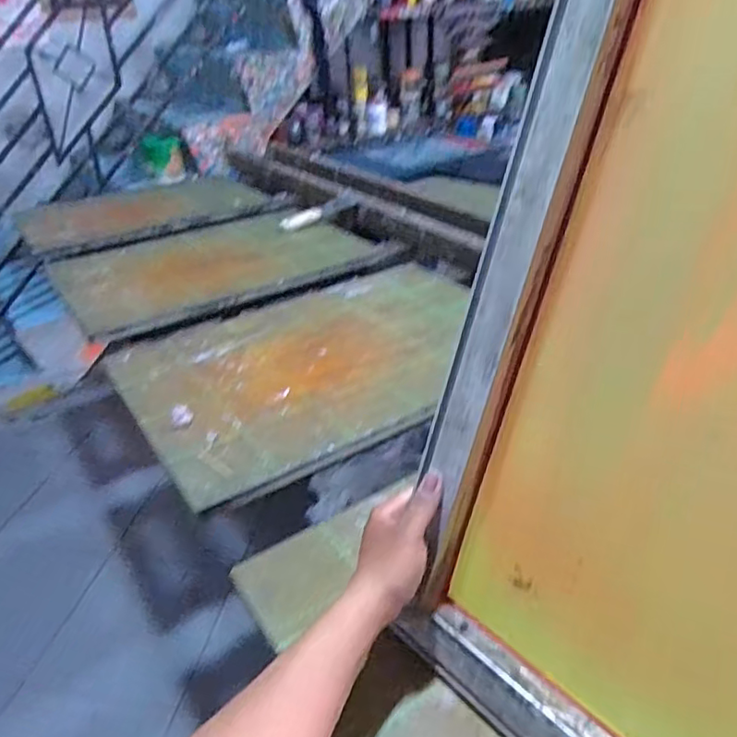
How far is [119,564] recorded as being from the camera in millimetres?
1693

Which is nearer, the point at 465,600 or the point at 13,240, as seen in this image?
the point at 465,600

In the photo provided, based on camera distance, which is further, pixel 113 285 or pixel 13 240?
pixel 13 240

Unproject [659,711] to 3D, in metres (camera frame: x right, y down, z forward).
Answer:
(0.179, 0.211, 0.369)

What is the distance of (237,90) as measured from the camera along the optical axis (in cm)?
232.1

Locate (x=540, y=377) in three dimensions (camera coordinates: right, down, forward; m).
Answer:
(0.117, 0.006, 0.407)

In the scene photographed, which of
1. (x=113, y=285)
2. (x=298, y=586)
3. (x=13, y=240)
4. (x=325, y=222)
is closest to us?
(x=298, y=586)

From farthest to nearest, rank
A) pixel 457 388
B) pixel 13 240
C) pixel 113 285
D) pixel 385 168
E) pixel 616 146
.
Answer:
pixel 13 240 → pixel 385 168 → pixel 113 285 → pixel 457 388 → pixel 616 146

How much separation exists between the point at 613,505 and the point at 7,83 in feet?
8.08

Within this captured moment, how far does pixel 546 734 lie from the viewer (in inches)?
15.34

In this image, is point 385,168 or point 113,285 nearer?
point 113,285

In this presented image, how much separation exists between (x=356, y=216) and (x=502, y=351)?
39.29 inches

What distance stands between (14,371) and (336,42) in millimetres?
1856

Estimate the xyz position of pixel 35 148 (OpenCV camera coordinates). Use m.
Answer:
(-1.243, -0.822, 2.239)

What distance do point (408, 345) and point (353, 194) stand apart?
0.66 meters

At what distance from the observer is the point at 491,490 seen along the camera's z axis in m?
0.44

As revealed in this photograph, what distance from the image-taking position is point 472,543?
46.1 centimetres

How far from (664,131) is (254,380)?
1.981 ft

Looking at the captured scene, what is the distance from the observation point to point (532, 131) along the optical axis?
37.7 cm

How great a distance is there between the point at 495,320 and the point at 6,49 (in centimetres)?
234.6

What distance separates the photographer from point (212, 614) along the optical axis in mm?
1554

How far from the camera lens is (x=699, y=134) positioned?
334mm

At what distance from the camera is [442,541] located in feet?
1.48
